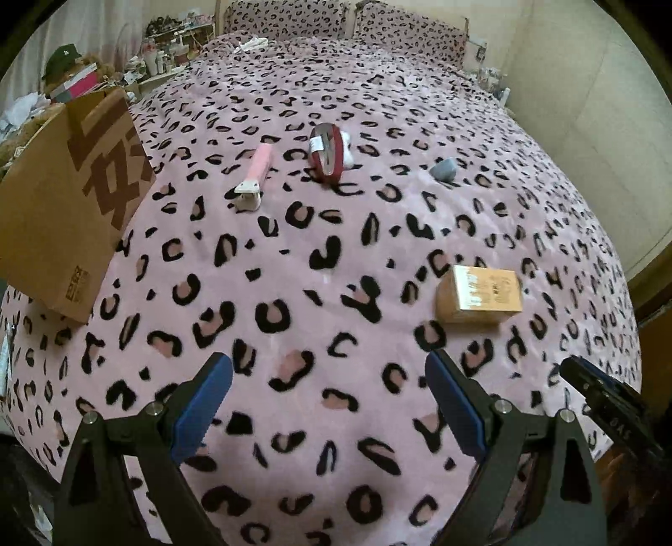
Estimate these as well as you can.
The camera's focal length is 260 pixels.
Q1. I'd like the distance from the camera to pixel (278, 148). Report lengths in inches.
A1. Maybe 13.4 inches.

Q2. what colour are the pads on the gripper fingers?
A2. Dark blue

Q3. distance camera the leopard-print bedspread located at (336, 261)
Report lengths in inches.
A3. It's about 10.2 inches away.

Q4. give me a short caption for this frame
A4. A two-fingered gripper reaches over a bed with a few small items scattered on it.

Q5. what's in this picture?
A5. A wide-angle view of a bed with animal-print bedding and several small objects on top, with a cardboard box on the left and black gripper jaws at the bottom.

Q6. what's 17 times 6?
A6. 102

